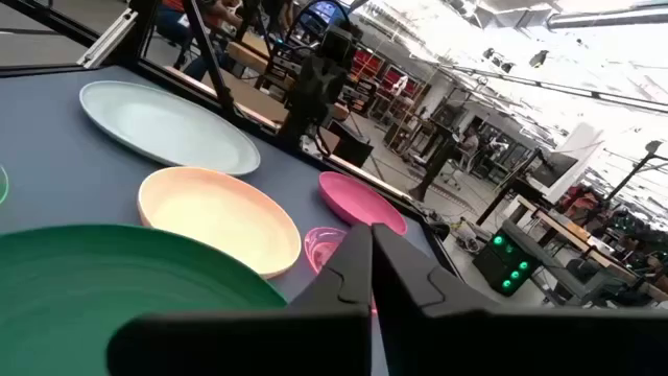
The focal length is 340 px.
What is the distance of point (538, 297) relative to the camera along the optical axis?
3.23m

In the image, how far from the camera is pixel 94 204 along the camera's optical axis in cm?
31.0

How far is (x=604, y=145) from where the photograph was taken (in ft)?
11.62

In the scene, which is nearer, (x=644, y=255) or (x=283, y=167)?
(x=283, y=167)

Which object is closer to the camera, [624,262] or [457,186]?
[624,262]

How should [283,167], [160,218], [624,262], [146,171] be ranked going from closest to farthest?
[160,218], [146,171], [283,167], [624,262]

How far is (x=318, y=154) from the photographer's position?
77.5 cm

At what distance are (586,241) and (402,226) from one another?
291.7cm

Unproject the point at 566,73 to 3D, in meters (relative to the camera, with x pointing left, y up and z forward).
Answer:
(-2.799, 1.362, 4.019)

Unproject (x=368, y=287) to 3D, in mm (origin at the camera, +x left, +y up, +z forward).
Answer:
(-7, -19, 66)

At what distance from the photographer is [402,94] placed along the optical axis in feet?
15.05

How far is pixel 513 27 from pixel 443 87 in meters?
1.03

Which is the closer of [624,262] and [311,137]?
[311,137]

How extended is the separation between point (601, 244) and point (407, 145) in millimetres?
2453

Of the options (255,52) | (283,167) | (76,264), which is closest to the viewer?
(76,264)

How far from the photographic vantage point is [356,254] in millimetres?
82

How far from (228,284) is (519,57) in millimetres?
4871

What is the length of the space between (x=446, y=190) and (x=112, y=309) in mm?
4555

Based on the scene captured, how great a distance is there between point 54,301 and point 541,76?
4990mm

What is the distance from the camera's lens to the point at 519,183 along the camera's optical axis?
137.94 inches

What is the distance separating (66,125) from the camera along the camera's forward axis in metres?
0.39

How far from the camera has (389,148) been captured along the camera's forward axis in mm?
4774

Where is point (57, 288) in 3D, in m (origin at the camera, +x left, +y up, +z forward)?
(0.181, -0.066, 0.225)
